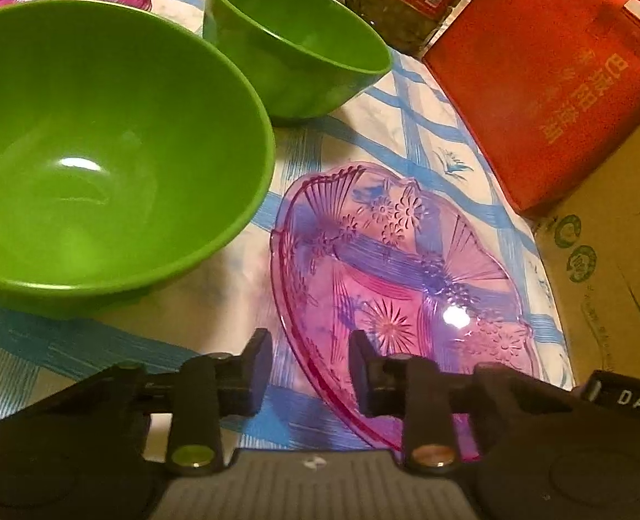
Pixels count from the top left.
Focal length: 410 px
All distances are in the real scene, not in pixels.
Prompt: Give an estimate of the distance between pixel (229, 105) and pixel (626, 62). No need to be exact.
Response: About 421 mm

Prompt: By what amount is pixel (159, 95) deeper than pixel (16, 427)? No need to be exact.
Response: About 115 mm

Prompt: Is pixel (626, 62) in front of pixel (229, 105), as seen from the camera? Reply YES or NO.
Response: NO

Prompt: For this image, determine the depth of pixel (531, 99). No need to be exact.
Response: About 424 mm

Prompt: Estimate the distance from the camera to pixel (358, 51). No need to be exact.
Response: About 303 mm

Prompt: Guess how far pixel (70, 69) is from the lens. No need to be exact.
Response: About 152 mm

